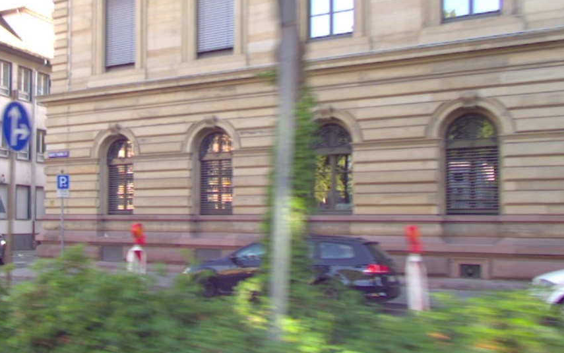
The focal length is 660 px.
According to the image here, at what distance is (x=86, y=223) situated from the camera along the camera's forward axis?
67.6 feet

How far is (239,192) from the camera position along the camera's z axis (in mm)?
18807

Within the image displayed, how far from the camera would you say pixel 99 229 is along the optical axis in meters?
20.5

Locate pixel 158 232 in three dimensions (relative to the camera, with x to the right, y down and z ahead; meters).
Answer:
(-3.74, 1.65, 19.59)

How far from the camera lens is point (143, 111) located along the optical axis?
66.0 feet

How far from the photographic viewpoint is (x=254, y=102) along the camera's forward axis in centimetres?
1871

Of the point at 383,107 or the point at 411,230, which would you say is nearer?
the point at 411,230

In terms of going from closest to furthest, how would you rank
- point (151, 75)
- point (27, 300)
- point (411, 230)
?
point (411, 230), point (27, 300), point (151, 75)

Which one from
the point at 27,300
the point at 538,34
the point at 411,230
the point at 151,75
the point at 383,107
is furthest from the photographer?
the point at 151,75

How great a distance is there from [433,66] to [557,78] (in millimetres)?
2619

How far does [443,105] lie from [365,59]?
219 cm

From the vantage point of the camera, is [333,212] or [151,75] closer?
[333,212]

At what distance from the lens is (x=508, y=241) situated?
16187 mm

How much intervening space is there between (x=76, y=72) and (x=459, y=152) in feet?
39.9

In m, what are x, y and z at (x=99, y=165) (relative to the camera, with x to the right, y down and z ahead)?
(-5.92, -0.36, 20.75)

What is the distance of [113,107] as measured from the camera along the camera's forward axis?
807 inches

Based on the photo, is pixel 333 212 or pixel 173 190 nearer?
pixel 333 212

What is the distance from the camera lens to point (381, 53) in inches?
678

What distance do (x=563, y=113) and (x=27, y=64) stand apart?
30.6 meters

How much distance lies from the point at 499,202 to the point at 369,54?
4647 mm

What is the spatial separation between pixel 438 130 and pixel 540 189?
8.41 ft

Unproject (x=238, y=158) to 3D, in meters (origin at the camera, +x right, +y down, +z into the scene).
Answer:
(-1.27, -0.52, 18.87)

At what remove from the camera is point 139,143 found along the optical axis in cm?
2006
